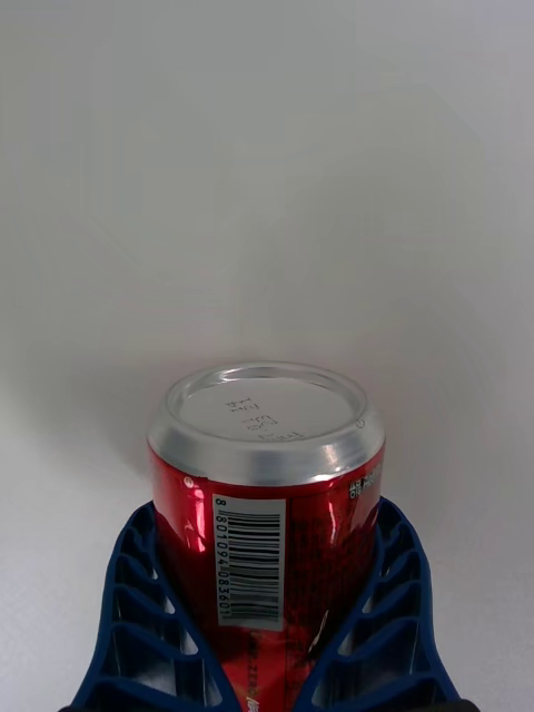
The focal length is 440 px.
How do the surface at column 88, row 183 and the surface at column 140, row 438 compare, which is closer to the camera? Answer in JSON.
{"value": "surface at column 88, row 183"}
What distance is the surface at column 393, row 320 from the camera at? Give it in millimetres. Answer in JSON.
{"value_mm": 123}
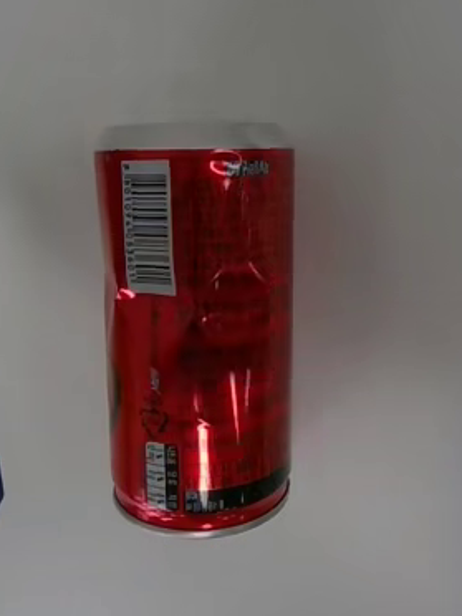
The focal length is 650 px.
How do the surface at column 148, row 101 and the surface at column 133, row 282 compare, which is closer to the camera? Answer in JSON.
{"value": "surface at column 133, row 282"}
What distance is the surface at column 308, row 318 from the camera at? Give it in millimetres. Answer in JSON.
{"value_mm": 203}
